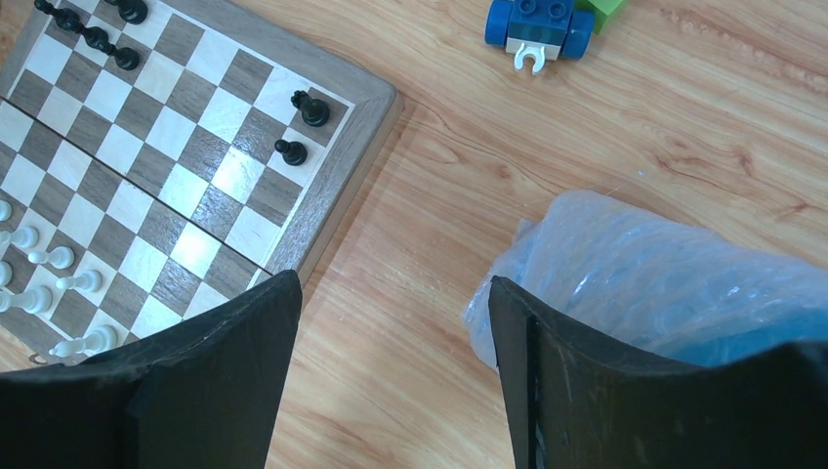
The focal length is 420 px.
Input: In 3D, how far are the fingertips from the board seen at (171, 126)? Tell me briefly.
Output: My estimate: 23.2 cm.
